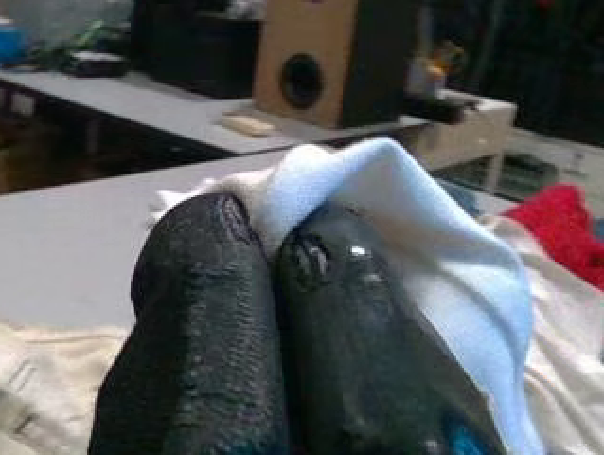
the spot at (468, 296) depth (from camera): 4.6 inches
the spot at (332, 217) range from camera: 3.4 inches
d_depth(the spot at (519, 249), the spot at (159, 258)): 21.4 inches
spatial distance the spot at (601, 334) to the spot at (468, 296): 21.6 inches
